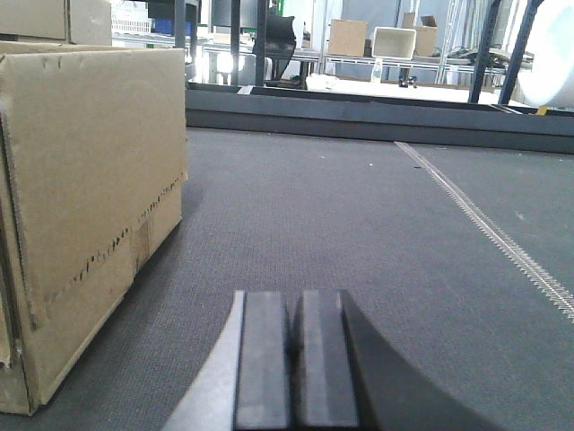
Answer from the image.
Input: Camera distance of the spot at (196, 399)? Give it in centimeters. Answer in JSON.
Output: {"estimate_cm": 7.7}
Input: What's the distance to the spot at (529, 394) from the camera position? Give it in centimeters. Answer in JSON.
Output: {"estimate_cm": 31.8}
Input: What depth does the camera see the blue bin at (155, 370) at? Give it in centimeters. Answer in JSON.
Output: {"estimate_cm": null}
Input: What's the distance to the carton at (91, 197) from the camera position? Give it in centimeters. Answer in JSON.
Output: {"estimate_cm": 30.0}
